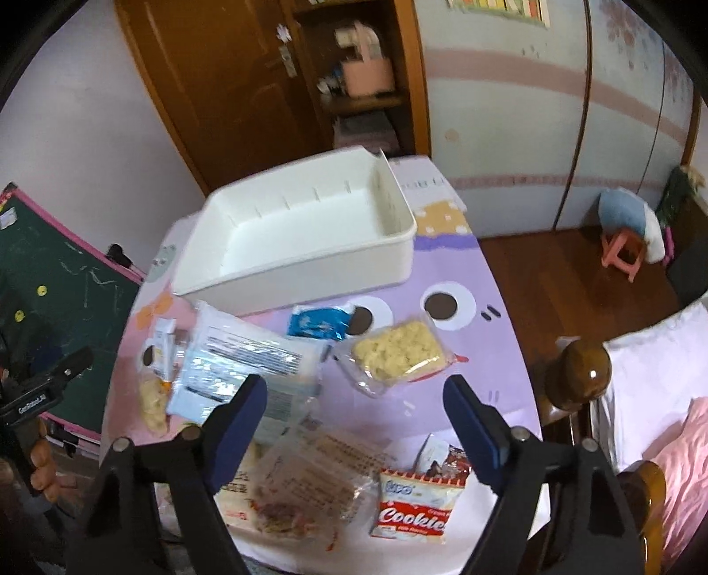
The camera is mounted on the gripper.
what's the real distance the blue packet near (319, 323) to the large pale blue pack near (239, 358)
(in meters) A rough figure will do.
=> 0.10
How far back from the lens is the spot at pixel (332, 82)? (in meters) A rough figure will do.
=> 0.93
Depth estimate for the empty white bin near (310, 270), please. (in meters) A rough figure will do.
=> 0.29
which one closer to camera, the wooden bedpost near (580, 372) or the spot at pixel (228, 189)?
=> wooden bedpost near (580, 372)
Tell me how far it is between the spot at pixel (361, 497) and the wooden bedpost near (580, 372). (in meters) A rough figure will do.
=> 0.37
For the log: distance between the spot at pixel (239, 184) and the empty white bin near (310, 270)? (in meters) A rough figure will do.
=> 0.27
